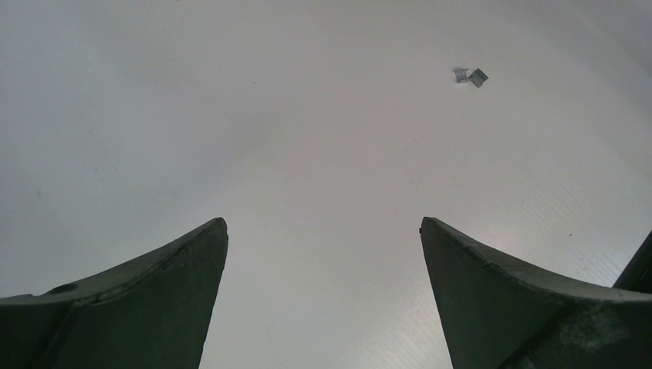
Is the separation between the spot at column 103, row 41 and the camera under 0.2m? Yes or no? no
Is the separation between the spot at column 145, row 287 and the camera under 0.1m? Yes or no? yes
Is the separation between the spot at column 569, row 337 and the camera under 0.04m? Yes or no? no
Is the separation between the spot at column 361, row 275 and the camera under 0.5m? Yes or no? yes
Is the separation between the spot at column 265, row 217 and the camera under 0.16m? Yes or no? no
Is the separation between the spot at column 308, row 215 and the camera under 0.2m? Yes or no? no
